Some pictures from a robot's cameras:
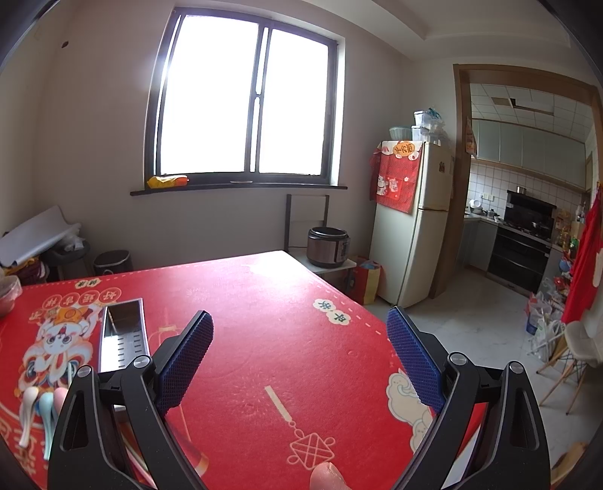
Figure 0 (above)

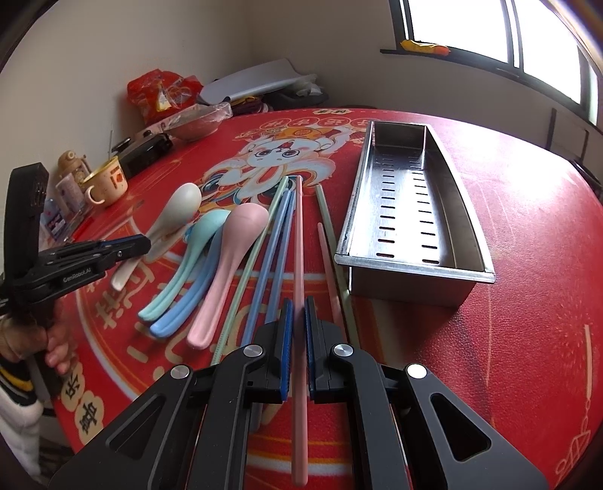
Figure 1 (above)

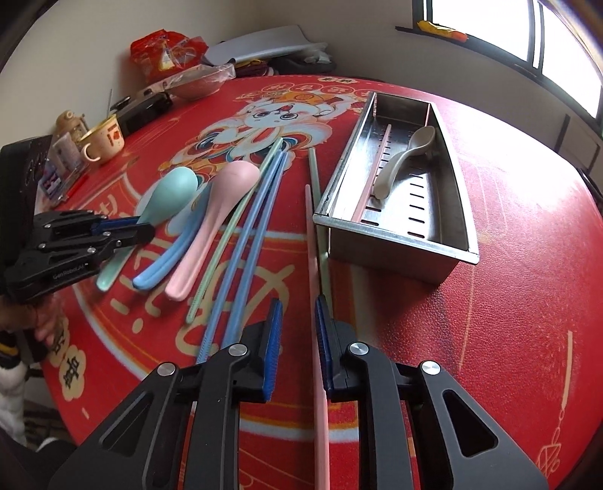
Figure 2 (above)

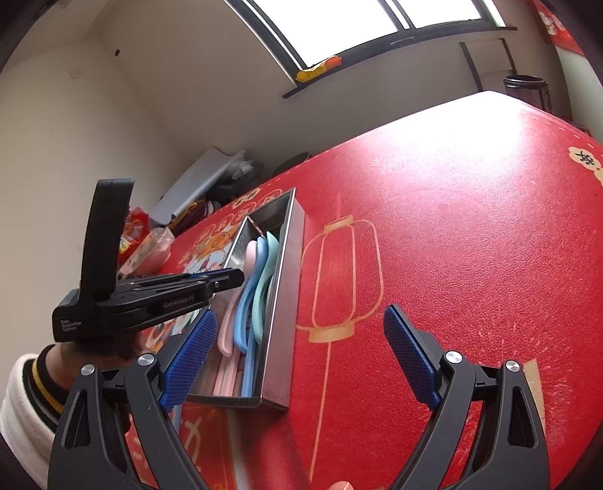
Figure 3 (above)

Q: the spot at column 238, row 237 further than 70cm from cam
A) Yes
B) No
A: B
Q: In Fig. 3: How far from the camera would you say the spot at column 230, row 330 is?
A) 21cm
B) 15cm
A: A
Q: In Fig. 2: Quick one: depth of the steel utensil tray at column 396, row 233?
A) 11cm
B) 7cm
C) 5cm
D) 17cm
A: A
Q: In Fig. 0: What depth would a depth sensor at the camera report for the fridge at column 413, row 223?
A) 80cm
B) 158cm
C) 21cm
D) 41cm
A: B
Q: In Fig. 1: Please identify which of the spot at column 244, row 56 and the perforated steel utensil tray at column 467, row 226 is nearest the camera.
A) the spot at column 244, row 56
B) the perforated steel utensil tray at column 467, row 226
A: B
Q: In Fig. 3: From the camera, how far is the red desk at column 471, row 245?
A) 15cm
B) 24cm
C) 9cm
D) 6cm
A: A
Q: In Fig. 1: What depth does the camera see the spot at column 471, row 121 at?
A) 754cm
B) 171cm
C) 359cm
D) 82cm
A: D
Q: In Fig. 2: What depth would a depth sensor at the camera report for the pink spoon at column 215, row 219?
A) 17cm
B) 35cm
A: A
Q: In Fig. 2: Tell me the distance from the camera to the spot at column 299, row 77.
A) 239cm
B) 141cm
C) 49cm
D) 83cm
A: C
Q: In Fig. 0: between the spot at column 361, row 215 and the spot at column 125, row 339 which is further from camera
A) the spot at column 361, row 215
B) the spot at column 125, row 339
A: A
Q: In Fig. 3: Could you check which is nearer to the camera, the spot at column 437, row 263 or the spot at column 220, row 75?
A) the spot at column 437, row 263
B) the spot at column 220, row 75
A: A
